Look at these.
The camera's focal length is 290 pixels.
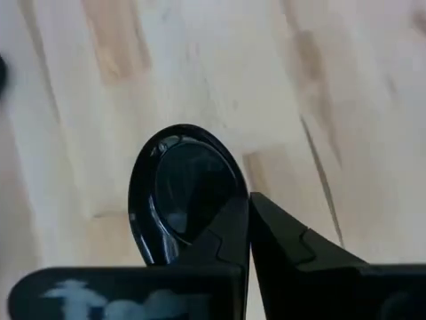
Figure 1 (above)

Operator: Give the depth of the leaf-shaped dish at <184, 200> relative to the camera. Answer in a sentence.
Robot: Looking through the camera, the leaf-shaped dish at <184, 200> is about 13.7 cm away.
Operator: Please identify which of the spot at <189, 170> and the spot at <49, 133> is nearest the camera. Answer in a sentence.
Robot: Of the spot at <189, 170> and the spot at <49, 133>, nearest the camera position is the spot at <189, 170>.
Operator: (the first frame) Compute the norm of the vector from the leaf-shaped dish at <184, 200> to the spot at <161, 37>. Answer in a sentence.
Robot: From the leaf-shaped dish at <184, 200> to the spot at <161, 37> it is 13.3 cm.
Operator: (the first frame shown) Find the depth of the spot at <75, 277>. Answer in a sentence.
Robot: The range from the camera to the spot at <75, 277> is 3.6 cm.
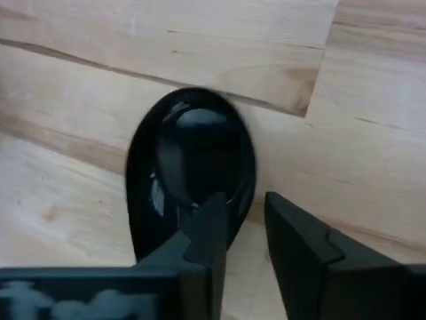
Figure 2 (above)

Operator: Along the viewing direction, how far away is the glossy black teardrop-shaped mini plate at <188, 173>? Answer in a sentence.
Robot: The glossy black teardrop-shaped mini plate at <188, 173> lies at roughly 11.4 cm from the camera.
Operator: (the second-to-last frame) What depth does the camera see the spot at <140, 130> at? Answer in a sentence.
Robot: The spot at <140, 130> lies at roughly 21.3 cm from the camera.
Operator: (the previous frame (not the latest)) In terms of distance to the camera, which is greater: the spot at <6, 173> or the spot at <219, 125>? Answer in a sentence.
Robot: Checking the spot at <6, 173> against the spot at <219, 125>, the farther from the camera turns out to be the spot at <6, 173>.
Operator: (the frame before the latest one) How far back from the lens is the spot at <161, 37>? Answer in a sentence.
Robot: In camera coordinates, the spot at <161, 37> has a depth of 21.1 cm.
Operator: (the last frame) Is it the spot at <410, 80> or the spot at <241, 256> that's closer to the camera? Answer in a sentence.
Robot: Comparing the spot at <410, 80> and the spot at <241, 256>, the smaller distance from the camera belongs to the spot at <410, 80>.
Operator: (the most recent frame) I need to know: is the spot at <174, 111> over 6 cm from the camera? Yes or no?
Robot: Yes.
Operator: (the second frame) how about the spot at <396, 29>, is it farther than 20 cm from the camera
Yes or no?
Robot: No.
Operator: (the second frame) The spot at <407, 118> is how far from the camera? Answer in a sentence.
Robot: Relative to the camera, the spot at <407, 118> sits at a depth of 8.9 cm.
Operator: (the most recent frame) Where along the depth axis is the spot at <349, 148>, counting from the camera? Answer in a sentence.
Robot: The image puts the spot at <349, 148> at a depth of 9.7 cm.
